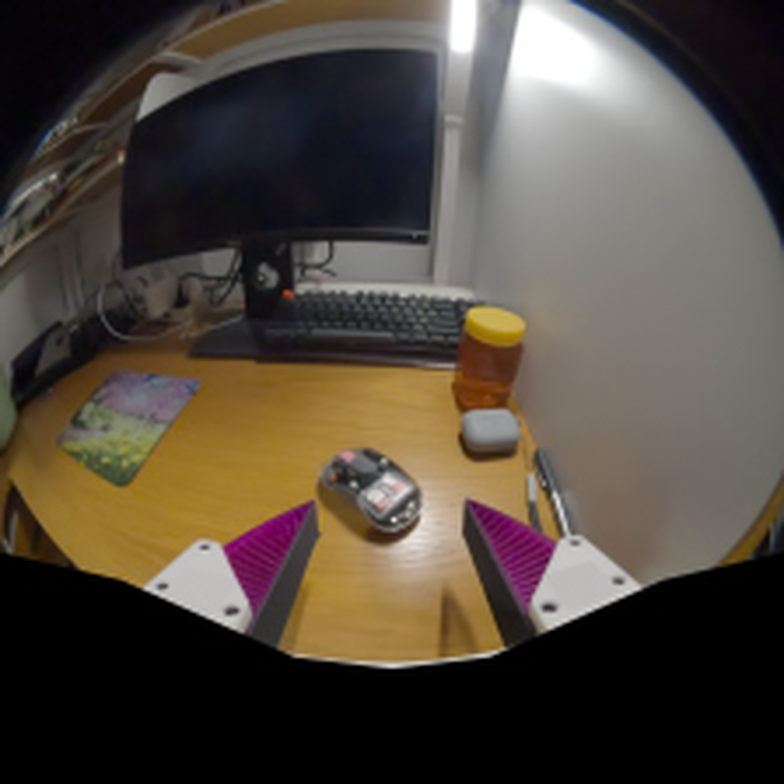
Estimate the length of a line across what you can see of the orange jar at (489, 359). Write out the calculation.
Physical size: about 7.3 cm
Endpoints: (458, 354), (517, 364)
Apparent size = sqrt((517 - 458)^2 + (364 - 354)^2) = 60 px
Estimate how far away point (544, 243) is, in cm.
29.8
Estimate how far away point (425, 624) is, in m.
0.18
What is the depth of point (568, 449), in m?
0.27
